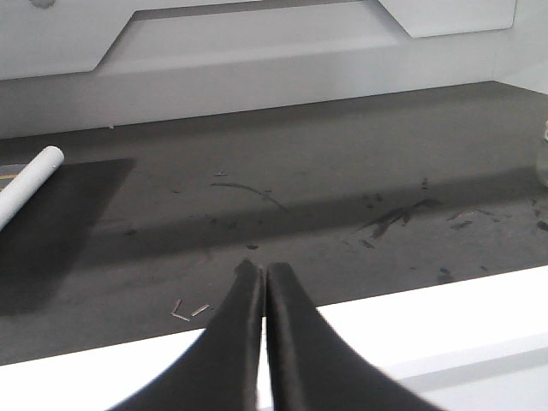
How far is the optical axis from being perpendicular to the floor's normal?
28°
